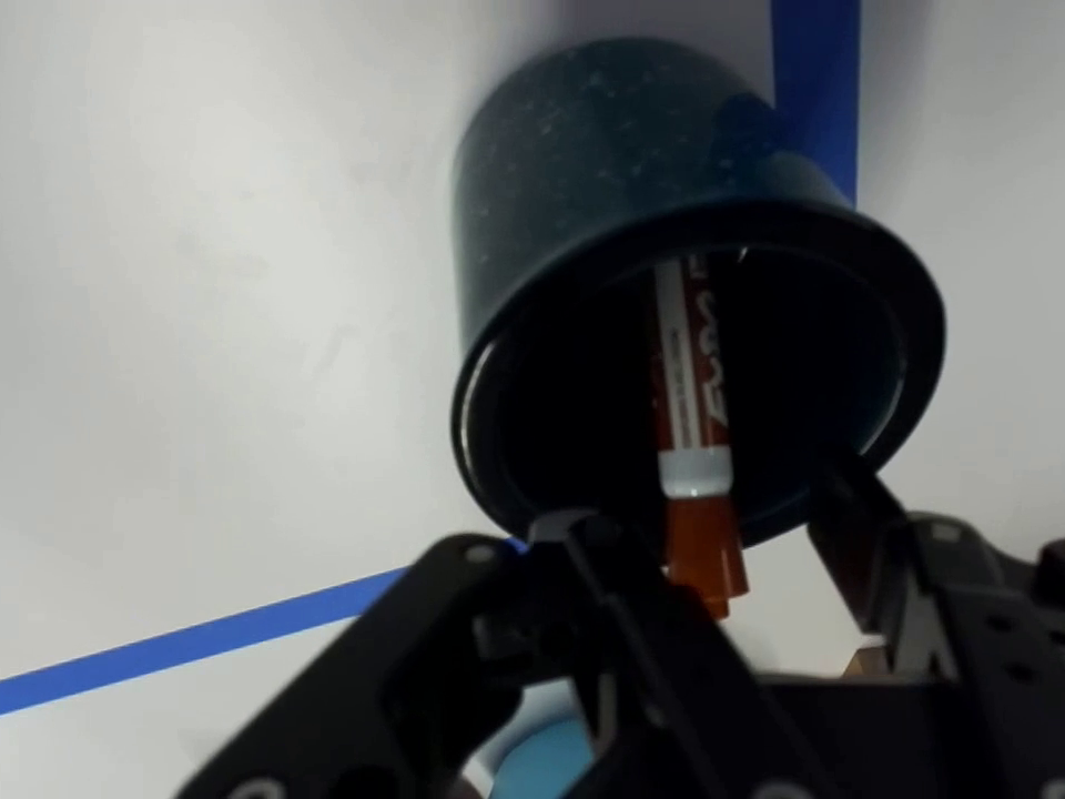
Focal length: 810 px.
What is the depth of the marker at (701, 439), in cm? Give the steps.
Real size ≈ 1.6 cm
Endpoints: (658, 444), (728, 436)
Size in pixels = √((728 − 658)² + (444 − 436)²) = 70 px
Depth = focal length × real size / size in pixels = 810 × 1.6 / 70 = 18.5 cm
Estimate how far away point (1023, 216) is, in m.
0.26
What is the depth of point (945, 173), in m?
0.25
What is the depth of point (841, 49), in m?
0.22
